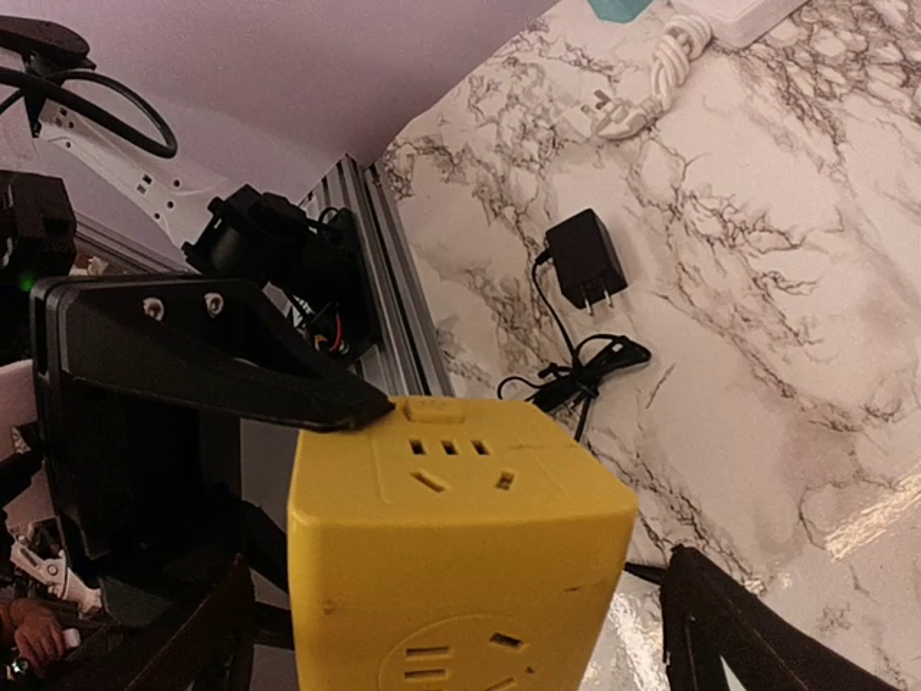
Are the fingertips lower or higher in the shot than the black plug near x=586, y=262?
Lower.
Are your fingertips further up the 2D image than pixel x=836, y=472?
No.
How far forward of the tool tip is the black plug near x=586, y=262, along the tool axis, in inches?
8.1 in.
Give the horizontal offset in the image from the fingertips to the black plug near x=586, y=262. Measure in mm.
79 mm to the right.
